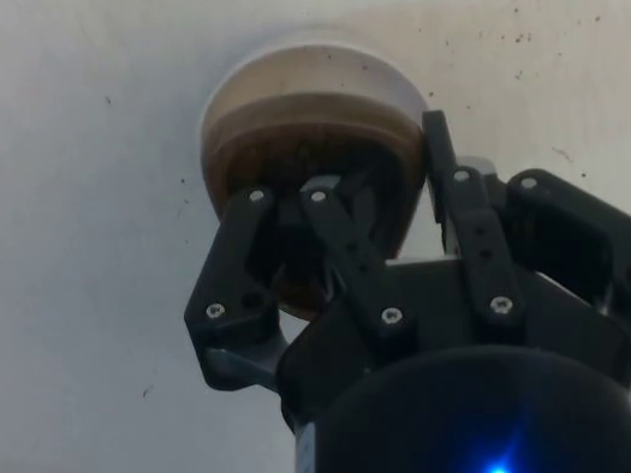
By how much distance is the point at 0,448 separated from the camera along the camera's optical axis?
1.987 feet

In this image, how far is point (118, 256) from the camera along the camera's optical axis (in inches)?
18.57

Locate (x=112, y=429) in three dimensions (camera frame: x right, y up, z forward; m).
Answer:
(-0.163, -0.155, 0.587)

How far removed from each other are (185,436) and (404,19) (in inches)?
14.94

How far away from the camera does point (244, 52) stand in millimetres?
382

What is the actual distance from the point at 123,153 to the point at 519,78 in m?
0.22

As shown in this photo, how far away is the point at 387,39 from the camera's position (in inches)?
14.80

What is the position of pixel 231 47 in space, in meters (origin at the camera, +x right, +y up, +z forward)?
(-0.043, 0.098, 0.381)

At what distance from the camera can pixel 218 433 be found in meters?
0.59

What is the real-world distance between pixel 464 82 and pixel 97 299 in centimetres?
27.9

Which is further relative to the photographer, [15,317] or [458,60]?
[15,317]

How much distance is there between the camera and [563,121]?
404 mm

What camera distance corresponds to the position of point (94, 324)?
0.51m

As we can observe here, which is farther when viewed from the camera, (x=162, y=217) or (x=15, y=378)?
(x=15, y=378)

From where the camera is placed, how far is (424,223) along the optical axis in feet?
1.50

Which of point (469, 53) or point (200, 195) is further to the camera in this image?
point (200, 195)

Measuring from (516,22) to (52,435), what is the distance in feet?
1.54

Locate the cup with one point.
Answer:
(311, 144)
